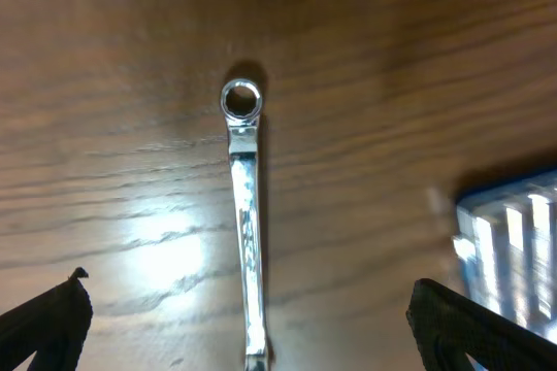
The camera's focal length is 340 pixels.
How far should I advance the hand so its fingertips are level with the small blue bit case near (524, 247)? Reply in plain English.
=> Only counting the approach direction, the small blue bit case near (524, 247) is forward of the fingertip plane by 0.046 m.
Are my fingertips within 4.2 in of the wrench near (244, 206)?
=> Yes.
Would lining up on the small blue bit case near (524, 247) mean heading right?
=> Yes.
